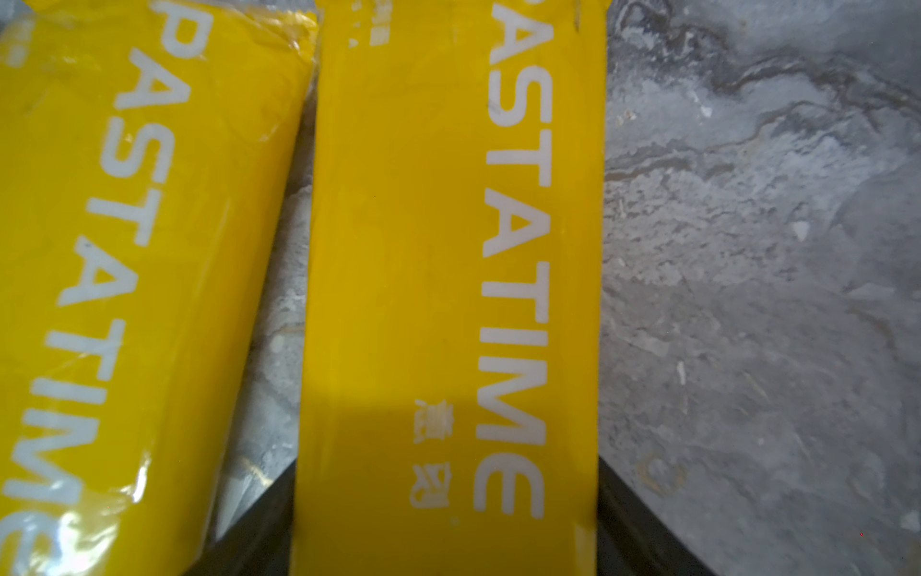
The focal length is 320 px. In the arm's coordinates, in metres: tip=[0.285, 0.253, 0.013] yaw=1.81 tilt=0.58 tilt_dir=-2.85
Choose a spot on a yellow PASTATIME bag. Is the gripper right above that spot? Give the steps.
Yellow PASTATIME bag: pixel (478, 205)
Where the gripper would land: (444, 461)
Gap right in the image ~ 0.008 m
Gap up in the image ~ 0.064 m
Image right, in the arm's axes = (cos(yaw), sin(yaw)) = (cos(1.81), sin(1.81)) = (-0.237, 0.972)
Image up, in the arm's axes = (-sin(yaw), cos(yaw)) = (-0.972, -0.237)
Move = gap right * image right + gap up * image up = 0.008 * (-0.237, 0.972) + 0.064 * (-0.972, -0.237) = (-0.064, -0.007) m
Goal = tip + move = (0.285, 0.253) + (-0.064, -0.007) = (0.221, 0.246) m
Distance to move = sqrt((-0.064)**2 + (-0.007)**2) = 0.064 m
Lined up (within 0.02 m)? 0.064 >= 0.02, so no
